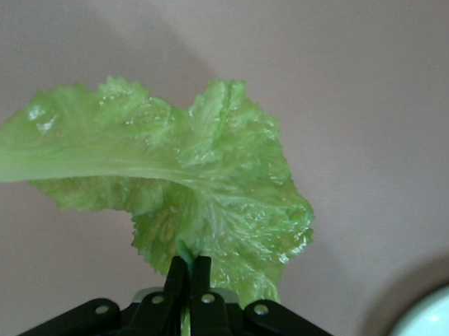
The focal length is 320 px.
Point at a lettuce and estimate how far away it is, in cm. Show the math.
Pixel: (200, 173)
Edges: (30, 100), (310, 225)
Apparent size = sqrt((310 - 30)^2 + (225 - 100)^2) = 307 px
Physical size: about 13.5 cm
Distance from the camera = focal length * physical size / apparent size = 320 * 13.5 / 307 = 14.1 cm
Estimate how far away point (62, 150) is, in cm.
11.8
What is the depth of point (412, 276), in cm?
29.3
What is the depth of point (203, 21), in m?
0.237
